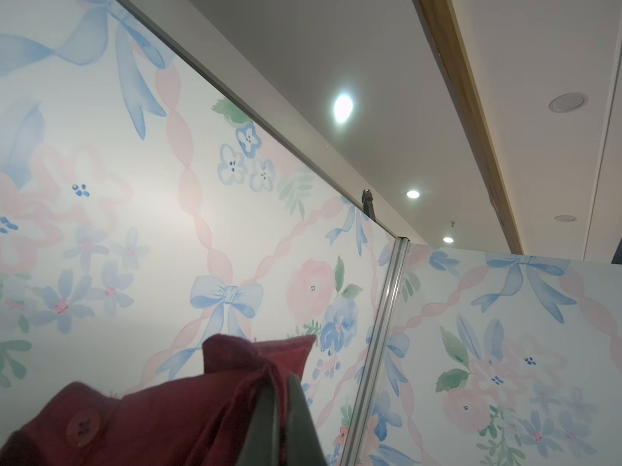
Prompt: Depth reading at pixel (197, 370)? Say it as you would aloud.
Response: Forty-one centimetres

Prompt: Depth-wise, which is further back, pixel (481, 414) or pixel (60, 51)?
Response: Pixel (481, 414)

Prompt: From the camera, how far is pixel (322, 240)? Say it as you would aloud.
Response: Sixty-one centimetres

Prompt: please estimate depth for pixel (186, 350)
Say it as you would aloud.
Response: Thirty-nine centimetres

Prompt: Between pixel (481, 414) and pixel (186, 350), what's the distance? Say it as you would aloud.
Response: Sixty-six centimetres

